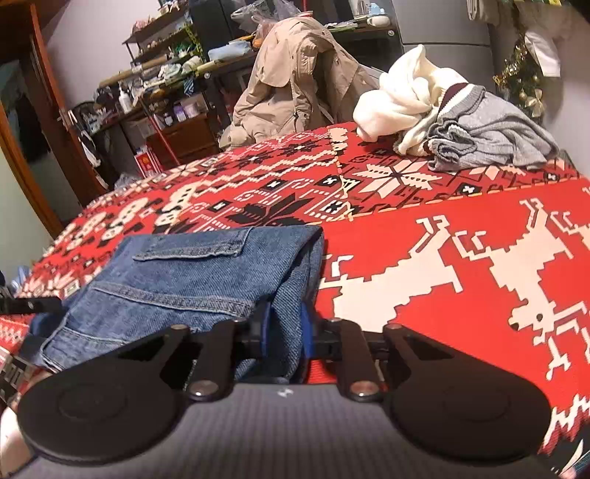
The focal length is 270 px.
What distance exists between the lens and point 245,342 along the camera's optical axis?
0.087 meters

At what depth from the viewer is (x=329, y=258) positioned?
216 millimetres

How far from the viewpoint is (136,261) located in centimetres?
24.0

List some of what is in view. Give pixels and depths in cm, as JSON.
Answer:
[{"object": "jeans", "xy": [207, 273], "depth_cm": 19.8}, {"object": "beige coat", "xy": [295, 81], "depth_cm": 68.3}, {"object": "red cloth", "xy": [479, 258], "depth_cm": 16.4}]

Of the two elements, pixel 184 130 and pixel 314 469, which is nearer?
pixel 314 469

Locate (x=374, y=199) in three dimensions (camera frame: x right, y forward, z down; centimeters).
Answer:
(9.0, 26.4, -4.3)

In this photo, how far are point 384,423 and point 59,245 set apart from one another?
0.680 meters

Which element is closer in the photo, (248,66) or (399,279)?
(399,279)

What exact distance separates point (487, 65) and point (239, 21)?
1.295 m

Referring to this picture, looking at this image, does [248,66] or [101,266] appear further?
[248,66]

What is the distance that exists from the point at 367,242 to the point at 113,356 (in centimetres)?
19.7

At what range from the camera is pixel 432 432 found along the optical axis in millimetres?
38

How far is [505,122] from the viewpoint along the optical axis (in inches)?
9.07

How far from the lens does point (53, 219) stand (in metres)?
1.384

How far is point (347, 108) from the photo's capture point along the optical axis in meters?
0.829

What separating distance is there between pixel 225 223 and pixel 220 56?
127.4 cm

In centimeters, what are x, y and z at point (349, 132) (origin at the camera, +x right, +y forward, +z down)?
(11.3, 44.7, -19.3)

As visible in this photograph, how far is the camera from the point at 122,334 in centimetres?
17.0
